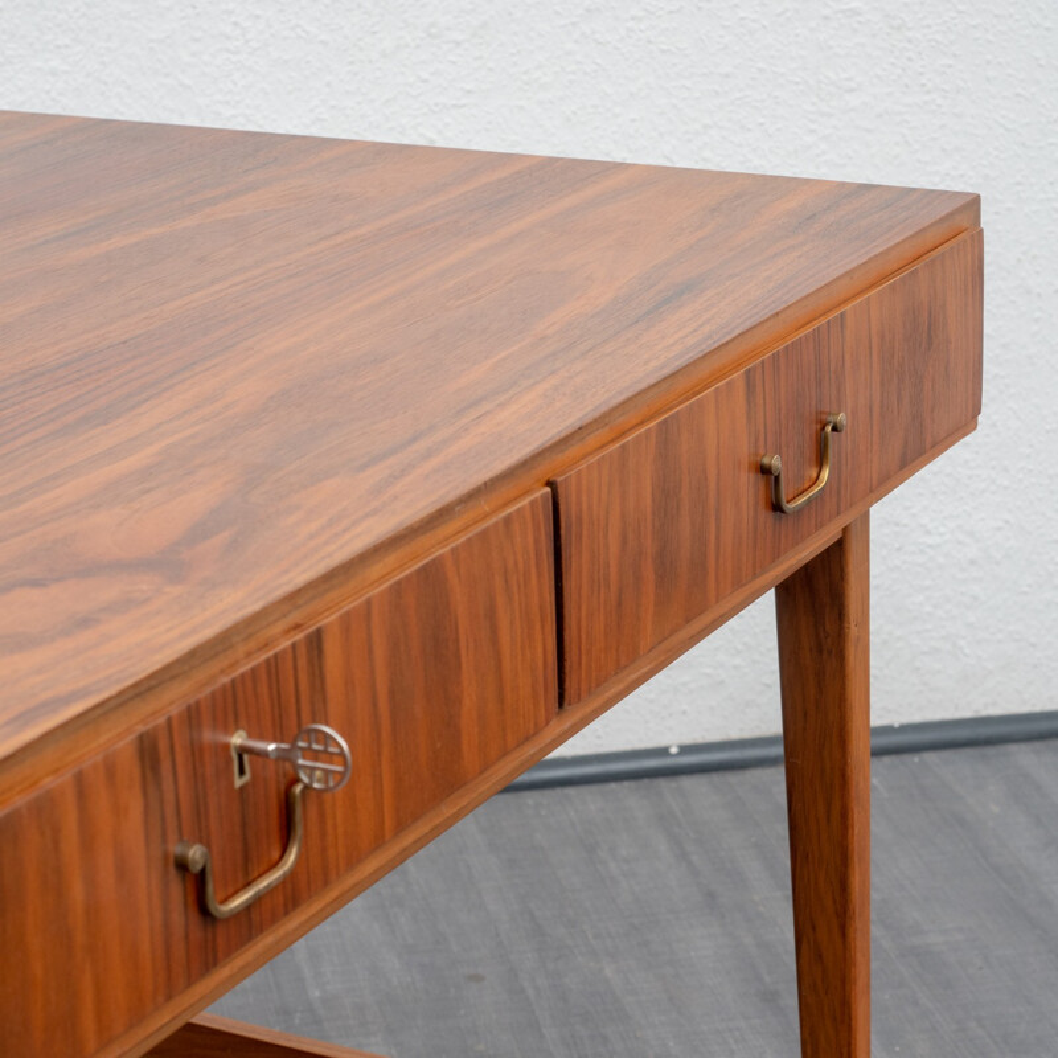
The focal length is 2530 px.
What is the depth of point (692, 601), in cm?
111.3
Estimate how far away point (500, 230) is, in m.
1.289
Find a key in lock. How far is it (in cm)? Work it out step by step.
Position in the image: (300, 754)
Edges: (232, 751), (352, 759)
Size in the image = sqrt((352 - 232)^2 + (759 - 751)^2) = 120 px
True size ≈ 4.2 cm
Distance from the camera = focal length * true size / size in the image = 2530 * 4.2 / 120 = 88.5 cm
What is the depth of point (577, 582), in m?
1.029
